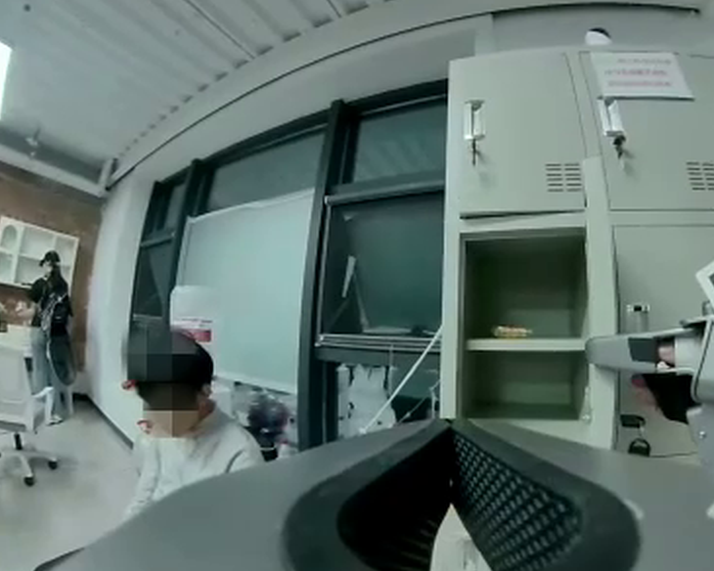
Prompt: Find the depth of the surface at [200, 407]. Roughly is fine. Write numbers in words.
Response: seventy-seven centimetres

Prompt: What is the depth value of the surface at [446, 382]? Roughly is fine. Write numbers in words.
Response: fifty-one centimetres

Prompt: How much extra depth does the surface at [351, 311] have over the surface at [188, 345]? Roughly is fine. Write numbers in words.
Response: ninety-two centimetres

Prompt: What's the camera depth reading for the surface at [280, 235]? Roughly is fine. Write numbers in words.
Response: two hundred centimetres

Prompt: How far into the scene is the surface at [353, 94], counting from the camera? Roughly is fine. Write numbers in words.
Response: one hundred seventy-five centimetres

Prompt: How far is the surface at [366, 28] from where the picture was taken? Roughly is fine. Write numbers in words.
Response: one hundred thirty-eight centimetres

